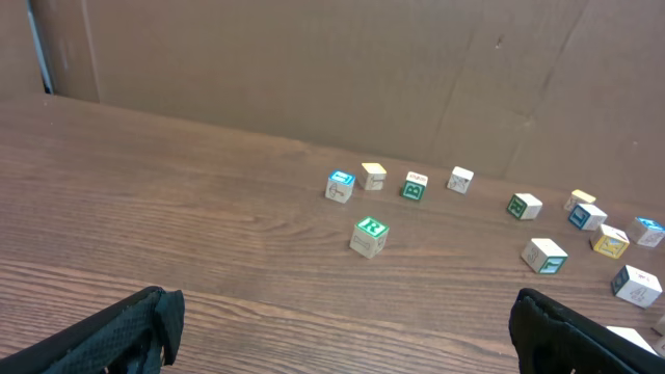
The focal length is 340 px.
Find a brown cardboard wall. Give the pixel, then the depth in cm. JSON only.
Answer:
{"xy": [313, 62], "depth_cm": 56.1}

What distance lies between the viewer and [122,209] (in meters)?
0.370

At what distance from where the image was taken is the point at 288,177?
496mm

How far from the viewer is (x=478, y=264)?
39.7 cm

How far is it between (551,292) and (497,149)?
11.76 inches

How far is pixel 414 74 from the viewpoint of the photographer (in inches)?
21.69

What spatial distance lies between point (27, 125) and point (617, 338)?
2.229 feet

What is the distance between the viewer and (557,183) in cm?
62.6

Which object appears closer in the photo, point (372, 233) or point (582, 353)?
point (582, 353)

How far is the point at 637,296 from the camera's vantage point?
0.376 meters

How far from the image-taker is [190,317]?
0.896 feet

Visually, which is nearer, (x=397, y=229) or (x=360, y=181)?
(x=397, y=229)

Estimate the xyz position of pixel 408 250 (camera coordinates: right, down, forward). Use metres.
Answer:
(0.089, 0.073, 0.398)

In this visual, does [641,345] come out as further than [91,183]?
No

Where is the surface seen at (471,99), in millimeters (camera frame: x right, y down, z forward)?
(230, -149, 562)

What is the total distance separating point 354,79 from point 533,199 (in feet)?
1.103

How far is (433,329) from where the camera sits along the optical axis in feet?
1.003

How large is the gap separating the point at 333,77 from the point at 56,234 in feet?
1.413
